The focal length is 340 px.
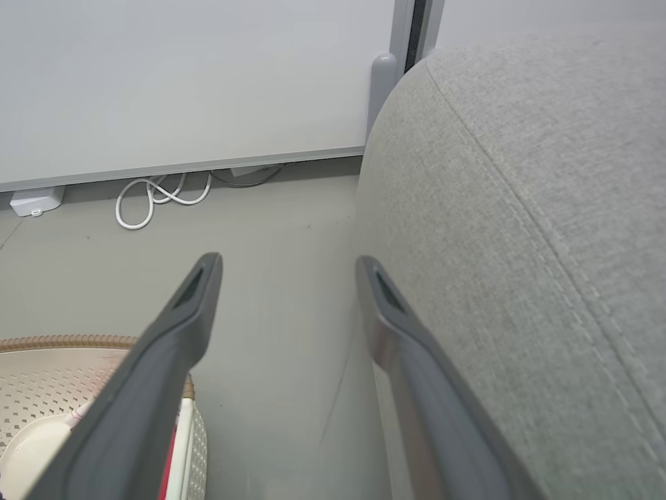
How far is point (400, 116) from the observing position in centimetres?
27.1

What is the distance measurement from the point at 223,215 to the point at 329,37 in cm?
35.7

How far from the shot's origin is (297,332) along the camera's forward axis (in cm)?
48.7

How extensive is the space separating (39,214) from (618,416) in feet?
2.93

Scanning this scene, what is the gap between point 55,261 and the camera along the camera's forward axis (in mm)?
559

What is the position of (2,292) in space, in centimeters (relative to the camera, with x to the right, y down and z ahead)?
(-57.0, 7.5, 50.8)

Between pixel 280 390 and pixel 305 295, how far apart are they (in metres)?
0.15

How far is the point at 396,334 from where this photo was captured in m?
0.08

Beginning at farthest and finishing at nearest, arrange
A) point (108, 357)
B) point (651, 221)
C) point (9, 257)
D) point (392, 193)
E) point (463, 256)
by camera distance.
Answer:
1. point (9, 257)
2. point (108, 357)
3. point (392, 193)
4. point (463, 256)
5. point (651, 221)

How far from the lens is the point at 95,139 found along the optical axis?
557mm

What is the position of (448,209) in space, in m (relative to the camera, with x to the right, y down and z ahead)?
(0.062, -0.022, 0.190)

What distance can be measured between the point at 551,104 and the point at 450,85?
0.237 ft

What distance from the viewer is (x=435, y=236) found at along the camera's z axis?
19.4cm

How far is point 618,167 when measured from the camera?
0.15 metres

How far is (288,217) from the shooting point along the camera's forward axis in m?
0.64

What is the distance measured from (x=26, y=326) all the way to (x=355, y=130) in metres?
0.65

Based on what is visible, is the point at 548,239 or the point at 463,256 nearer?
the point at 548,239

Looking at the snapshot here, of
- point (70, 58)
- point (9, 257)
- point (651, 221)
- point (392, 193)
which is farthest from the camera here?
point (9, 257)

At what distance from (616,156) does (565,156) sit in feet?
0.06

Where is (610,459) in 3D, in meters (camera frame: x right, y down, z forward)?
(0.079, 0.060, 0.101)

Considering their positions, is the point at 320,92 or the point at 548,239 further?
the point at 320,92

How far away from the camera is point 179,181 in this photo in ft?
2.30

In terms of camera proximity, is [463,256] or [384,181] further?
[384,181]
